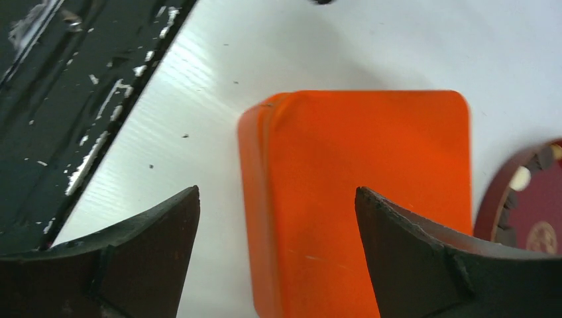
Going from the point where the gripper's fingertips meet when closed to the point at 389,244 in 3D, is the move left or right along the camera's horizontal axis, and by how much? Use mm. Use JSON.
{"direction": "right", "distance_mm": 42}

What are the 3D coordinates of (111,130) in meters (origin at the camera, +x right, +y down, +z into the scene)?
(-0.114, -0.020, 0.193)

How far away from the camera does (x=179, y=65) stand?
8.25 inches

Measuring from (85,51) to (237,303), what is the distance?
0.700 feet

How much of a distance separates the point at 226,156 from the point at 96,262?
0.528 feet

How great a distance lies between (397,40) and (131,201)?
0.925 ft

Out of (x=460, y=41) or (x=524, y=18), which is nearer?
(x=460, y=41)

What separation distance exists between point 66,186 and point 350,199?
186mm

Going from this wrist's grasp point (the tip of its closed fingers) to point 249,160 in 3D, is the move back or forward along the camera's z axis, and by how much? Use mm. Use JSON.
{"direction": "forward", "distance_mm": 50}

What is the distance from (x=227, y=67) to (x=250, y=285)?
0.578ft

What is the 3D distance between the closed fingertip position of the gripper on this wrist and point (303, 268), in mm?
60

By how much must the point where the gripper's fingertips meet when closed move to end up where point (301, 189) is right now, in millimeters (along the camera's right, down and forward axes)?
(15, 1, 26)

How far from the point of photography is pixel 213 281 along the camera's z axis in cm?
22.2

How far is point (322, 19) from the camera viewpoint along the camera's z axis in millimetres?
254

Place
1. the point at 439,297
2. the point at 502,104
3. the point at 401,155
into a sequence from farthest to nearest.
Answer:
1. the point at 502,104
2. the point at 401,155
3. the point at 439,297

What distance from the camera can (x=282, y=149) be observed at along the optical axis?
0.169 meters

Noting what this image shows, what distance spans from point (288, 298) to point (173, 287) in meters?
0.084

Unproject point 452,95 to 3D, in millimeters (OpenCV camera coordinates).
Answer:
(137, -51, 225)

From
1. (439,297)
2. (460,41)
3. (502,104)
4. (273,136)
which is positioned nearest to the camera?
(439,297)

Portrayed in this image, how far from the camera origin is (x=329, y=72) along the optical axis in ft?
0.847

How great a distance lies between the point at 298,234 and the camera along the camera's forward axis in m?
0.175

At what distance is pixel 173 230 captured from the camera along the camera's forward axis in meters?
0.111

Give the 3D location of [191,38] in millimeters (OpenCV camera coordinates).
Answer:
(-66, -91, 212)

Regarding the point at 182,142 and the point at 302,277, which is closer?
the point at 302,277

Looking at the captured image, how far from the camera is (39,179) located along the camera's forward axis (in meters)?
0.178

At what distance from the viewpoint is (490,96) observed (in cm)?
34.7

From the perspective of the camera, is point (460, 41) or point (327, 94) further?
point (460, 41)
